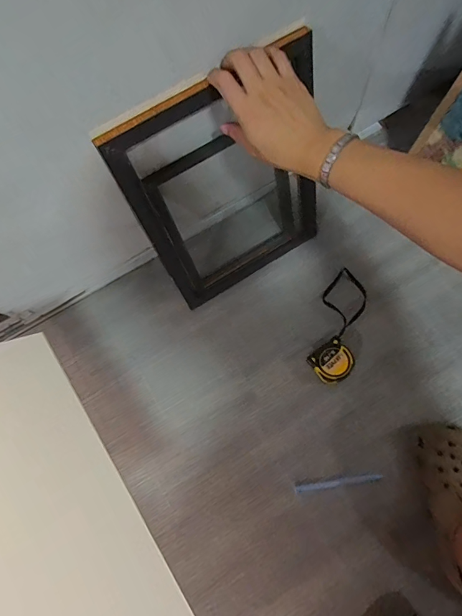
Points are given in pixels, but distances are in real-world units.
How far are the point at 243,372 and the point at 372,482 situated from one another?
0.898ft

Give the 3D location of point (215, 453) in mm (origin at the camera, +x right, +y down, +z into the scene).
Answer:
(-27, 250, 667)

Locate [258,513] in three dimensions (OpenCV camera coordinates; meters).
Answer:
(0.045, 0.338, 0.640)

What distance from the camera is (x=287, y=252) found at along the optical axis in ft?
2.495

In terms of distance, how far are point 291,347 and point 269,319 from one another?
2.59 inches

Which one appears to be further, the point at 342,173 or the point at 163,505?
the point at 163,505

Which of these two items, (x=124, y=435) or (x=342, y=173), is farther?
(x=124, y=435)

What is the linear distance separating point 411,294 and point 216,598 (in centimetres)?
60.8

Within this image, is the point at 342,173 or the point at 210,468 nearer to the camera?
the point at 342,173

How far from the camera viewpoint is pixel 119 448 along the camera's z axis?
2.144 ft

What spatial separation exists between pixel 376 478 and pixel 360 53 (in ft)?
2.183

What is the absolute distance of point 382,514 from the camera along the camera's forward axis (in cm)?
61.9

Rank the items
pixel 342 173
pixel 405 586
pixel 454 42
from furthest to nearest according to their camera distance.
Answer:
pixel 454 42
pixel 405 586
pixel 342 173

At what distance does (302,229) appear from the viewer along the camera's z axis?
746mm

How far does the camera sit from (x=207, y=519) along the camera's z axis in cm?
63.4

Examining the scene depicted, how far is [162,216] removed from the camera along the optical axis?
56.6cm

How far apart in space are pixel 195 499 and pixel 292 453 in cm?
17.8

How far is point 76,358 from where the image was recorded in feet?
2.316

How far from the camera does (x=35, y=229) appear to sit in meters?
0.505

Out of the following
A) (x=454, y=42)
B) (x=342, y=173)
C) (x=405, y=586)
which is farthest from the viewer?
(x=454, y=42)

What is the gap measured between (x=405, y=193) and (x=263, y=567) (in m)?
0.587

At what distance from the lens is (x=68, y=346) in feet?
2.321

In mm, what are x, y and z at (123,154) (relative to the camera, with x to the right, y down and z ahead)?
(-128, -182, 462)
